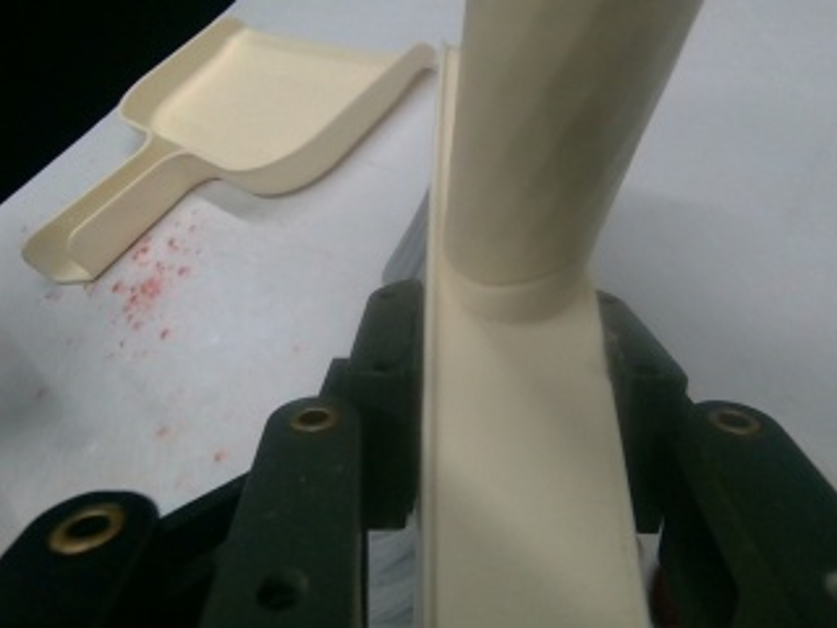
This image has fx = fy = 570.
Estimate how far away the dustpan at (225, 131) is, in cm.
28.1
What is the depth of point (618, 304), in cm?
9.9
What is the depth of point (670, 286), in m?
0.159
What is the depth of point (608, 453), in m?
0.077
